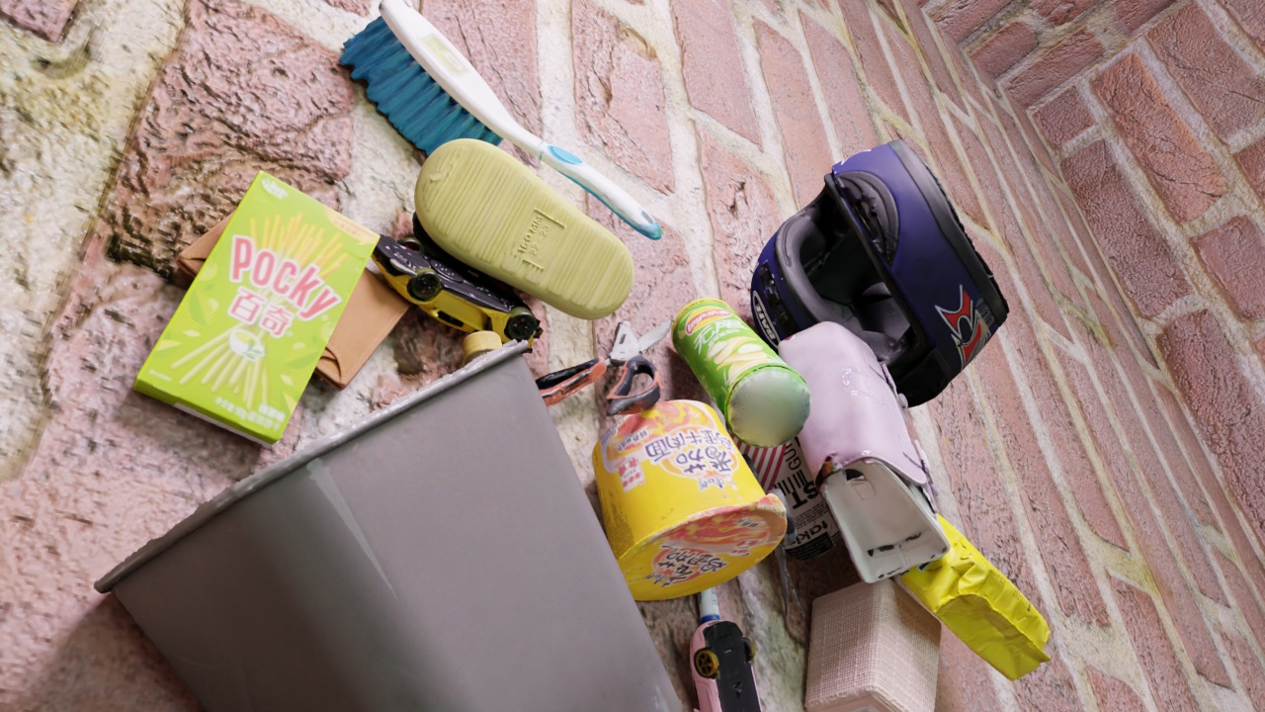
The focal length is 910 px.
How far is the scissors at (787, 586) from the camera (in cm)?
76.0
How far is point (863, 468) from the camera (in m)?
0.76
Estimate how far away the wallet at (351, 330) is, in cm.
61.9
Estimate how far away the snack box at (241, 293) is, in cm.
56.2
